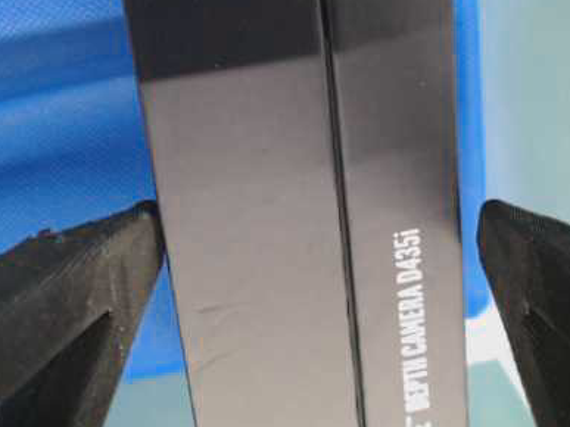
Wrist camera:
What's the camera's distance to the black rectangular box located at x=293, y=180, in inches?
Looks like 5.9 inches.
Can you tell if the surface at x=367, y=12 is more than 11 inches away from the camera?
no
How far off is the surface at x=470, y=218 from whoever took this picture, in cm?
Roughly 26.2 centimetres.
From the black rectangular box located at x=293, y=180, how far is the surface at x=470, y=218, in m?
I'd say 0.124 metres.
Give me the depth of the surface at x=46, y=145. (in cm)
That's 23.5 centimetres.
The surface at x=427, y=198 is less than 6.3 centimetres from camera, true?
no
